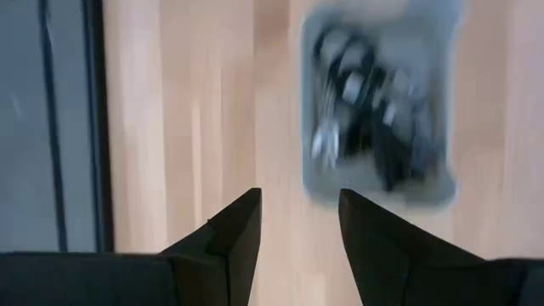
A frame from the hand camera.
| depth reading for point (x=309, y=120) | 12.0 inches |
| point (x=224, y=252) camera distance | 2.4 inches |
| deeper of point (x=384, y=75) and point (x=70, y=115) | point (x=70, y=115) |
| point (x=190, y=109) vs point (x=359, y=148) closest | point (x=359, y=148) |
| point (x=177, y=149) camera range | 16.0 inches |
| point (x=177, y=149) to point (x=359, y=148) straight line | 10.1 inches |
